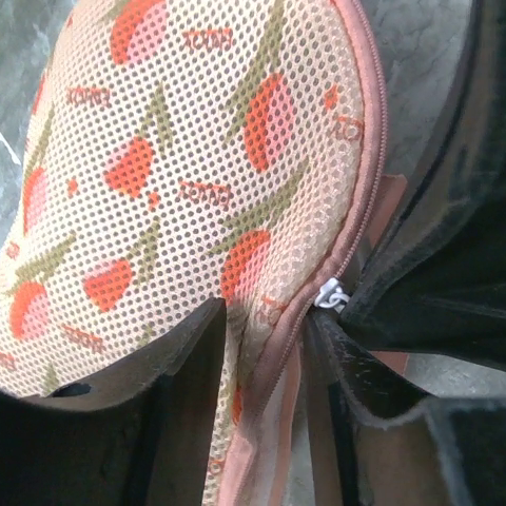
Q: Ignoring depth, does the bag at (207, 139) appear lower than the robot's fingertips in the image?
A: no
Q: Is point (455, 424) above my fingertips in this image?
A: no
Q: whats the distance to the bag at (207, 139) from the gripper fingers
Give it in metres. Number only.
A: 0.062
